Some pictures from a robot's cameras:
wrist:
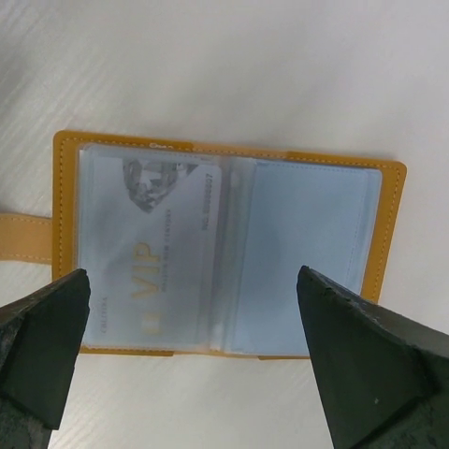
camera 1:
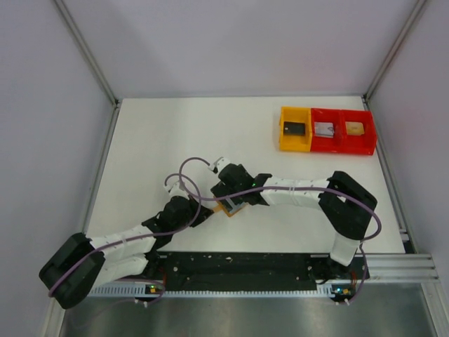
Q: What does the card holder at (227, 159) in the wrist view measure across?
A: Around 101mm, I'd say.
